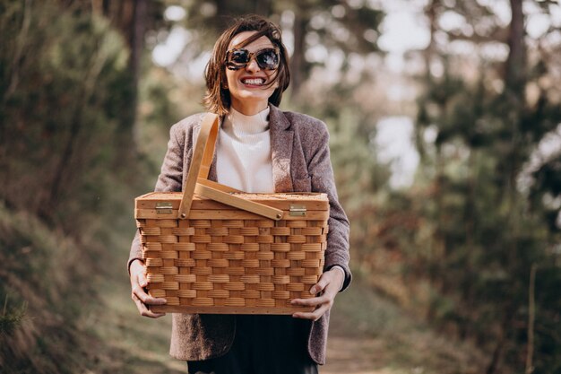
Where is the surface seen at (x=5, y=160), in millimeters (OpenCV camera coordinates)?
(-2065, -202, 5125)

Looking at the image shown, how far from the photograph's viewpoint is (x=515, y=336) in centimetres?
582

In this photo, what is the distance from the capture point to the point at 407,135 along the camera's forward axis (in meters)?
7.89

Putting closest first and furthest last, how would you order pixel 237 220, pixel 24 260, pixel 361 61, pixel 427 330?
pixel 237 220, pixel 24 260, pixel 427 330, pixel 361 61

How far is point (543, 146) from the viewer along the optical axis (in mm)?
6004

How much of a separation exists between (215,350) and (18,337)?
5.85ft

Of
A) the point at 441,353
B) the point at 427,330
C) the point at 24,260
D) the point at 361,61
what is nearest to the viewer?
the point at 24,260

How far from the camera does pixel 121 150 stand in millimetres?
10086

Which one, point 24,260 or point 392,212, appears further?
point 392,212

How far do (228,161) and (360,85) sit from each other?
14.4 metres

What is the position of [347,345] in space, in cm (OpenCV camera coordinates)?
(69, 163, 701)

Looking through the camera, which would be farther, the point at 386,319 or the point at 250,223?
the point at 386,319

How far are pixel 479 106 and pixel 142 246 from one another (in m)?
5.09

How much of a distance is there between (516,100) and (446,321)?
105 inches

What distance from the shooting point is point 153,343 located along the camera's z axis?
5602mm

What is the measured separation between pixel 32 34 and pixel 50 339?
225cm

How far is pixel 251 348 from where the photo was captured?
7.20 ft

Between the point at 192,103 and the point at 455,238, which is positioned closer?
the point at 455,238

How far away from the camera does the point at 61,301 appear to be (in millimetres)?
5027

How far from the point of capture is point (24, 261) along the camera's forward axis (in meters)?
4.57

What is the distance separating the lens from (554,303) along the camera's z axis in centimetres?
527

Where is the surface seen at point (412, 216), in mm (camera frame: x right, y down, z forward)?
(1839, 411, 9484)

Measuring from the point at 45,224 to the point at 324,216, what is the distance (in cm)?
485
